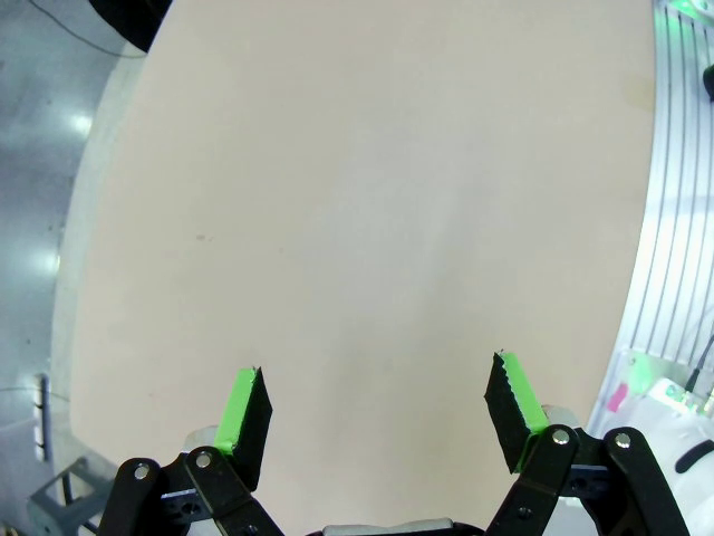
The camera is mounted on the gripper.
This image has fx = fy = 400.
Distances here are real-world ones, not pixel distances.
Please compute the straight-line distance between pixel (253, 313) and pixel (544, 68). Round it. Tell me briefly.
About 39 cm, straight-line.
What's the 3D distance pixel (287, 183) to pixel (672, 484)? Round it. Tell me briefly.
Close to 51 cm.
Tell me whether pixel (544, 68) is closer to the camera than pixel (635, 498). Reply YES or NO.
NO
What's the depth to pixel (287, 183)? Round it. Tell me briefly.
Looks like 39 cm.
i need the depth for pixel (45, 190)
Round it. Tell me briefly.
155 cm.
